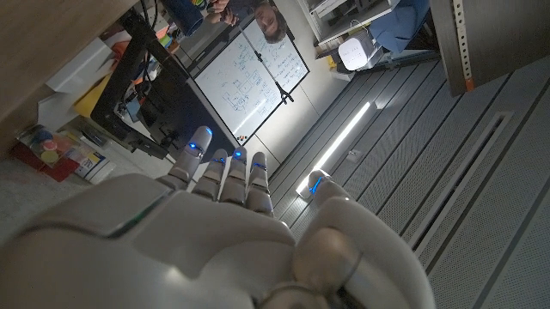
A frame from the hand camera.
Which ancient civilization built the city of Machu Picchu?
Machu Picchu was built by the Inca.
Using depth, how far is the stand at [267, 71] from the surface at [431, 132]?
About 1.55 m
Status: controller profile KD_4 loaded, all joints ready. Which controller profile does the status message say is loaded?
The loaded controller profile is KD_4.
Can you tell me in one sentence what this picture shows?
A grey robotic hand with blue lights on its fingers reaches into a tilted view of a cluttered room, with a whiteboard, a monitor and a person in the background.
I need to know which of the surface at [431, 132] and the stand at [267, 71] is farther from the camera.
The stand at [267, 71]
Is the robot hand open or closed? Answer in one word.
Open
Find the distance between the surface at [362, 76] and the surface at [351, 58].
About 0.80 m
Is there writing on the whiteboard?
Yes, there is.
